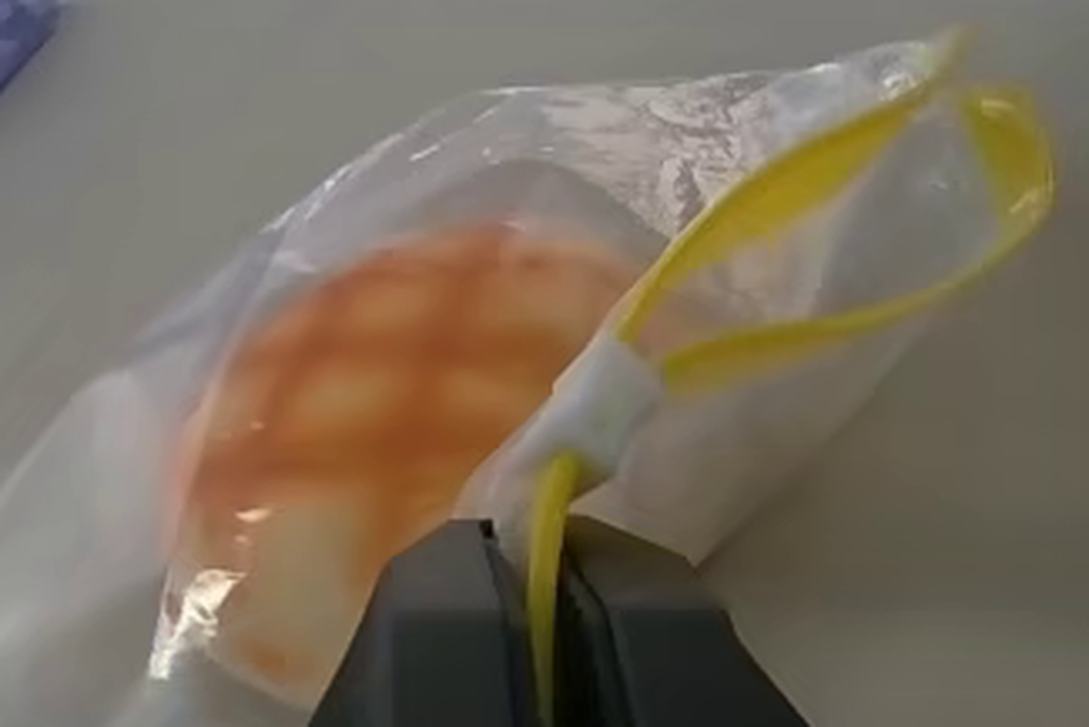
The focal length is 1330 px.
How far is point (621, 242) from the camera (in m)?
0.20
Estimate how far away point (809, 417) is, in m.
0.19
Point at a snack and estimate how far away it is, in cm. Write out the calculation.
Position in the image: (397, 400)
Opposite edges: (189, 637), (501, 226)
Size in pixels = √((501 - 189)² + (637 - 226)²) = 516 px
True size ≈ 7.9 cm
Depth = focal length · true size / size in pixels = 1330 · 7.9 / 516 = 20.4 cm
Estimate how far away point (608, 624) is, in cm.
7.7
